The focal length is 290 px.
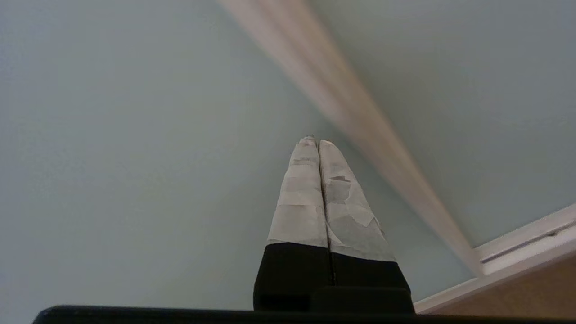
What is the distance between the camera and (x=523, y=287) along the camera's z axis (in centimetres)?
56.1

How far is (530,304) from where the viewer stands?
1.785 ft

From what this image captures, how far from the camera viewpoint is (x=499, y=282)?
1.843 ft

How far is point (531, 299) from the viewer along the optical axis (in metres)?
0.546
